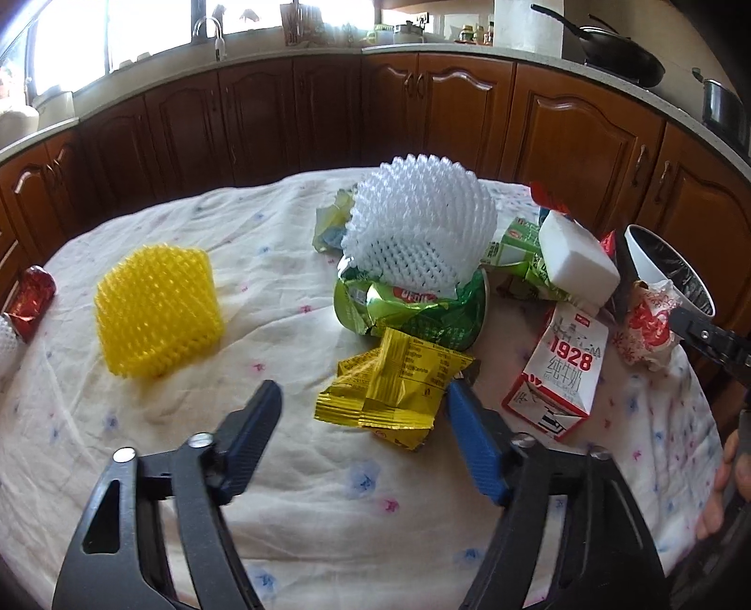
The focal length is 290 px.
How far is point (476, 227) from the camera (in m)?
0.134
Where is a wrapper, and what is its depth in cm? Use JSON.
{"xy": [366, 306], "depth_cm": 15.0}
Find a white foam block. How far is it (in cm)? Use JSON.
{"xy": [580, 268], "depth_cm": 14.1}
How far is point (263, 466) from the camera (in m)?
0.121
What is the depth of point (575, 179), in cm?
54.5
